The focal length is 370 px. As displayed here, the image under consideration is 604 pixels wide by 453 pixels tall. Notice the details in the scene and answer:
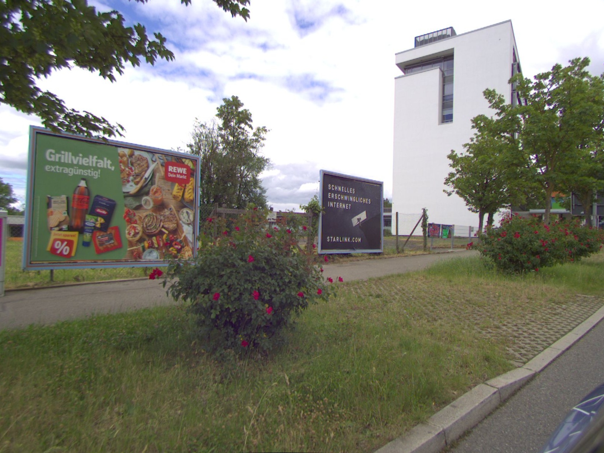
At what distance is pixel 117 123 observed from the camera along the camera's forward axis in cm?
432

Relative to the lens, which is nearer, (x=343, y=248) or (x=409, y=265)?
(x=409, y=265)

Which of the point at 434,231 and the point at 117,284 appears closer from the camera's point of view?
the point at 117,284

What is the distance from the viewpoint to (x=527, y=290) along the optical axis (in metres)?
8.40

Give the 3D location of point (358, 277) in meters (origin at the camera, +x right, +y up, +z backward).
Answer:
(1.44, -1.27, -9.71)

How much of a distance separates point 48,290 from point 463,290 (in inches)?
335

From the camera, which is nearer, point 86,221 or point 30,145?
point 30,145

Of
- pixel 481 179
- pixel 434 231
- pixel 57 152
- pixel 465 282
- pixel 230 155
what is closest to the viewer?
pixel 57 152

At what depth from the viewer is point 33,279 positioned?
791 cm

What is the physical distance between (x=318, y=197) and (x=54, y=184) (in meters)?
7.85

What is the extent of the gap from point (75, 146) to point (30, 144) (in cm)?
89

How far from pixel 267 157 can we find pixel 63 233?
36793 millimetres

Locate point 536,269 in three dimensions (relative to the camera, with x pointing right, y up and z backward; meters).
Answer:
(6.07, -1.07, -10.02)

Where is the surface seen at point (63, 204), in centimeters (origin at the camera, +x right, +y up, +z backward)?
(-505, 45, -770)

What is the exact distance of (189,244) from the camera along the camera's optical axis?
9.54 meters

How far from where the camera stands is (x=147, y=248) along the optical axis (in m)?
8.91

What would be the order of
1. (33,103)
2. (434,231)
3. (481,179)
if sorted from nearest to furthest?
(33,103) → (434,231) → (481,179)

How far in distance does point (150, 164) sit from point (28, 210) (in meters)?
2.73

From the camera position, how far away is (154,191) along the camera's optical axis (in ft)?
29.7

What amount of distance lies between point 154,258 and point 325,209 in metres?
6.05

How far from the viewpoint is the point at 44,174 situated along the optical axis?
24.5 feet

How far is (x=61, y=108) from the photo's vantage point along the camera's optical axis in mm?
3810

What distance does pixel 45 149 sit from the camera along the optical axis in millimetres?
7471
